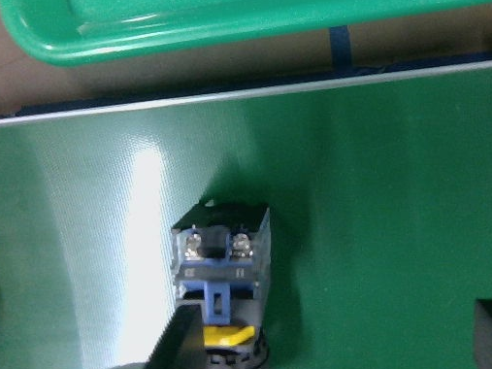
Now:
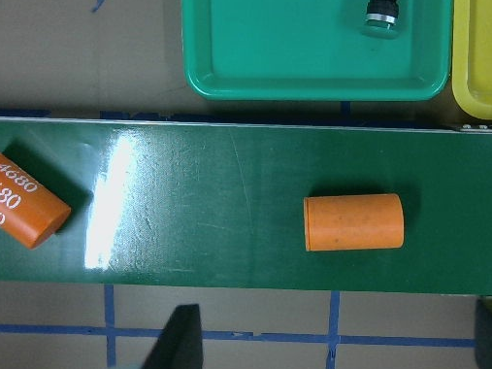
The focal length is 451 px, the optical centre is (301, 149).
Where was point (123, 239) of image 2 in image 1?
out of view
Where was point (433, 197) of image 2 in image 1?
out of view
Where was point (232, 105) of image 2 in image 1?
[121, 74]
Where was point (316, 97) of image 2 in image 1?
[274, 28]
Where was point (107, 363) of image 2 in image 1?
out of view
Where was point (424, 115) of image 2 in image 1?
out of view
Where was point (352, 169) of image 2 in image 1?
[368, 172]
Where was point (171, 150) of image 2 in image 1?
out of view
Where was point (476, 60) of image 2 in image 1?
out of view
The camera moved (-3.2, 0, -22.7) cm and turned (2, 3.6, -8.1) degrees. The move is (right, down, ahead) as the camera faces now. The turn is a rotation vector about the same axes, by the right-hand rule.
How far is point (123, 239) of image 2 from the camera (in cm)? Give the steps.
Match in image 1: out of view, so can't triangulate
Estimated depth ≈ 40.9 cm
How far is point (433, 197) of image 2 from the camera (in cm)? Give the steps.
Match in image 1: out of view, so can't triangulate
Estimated depth ≈ 40.3 cm
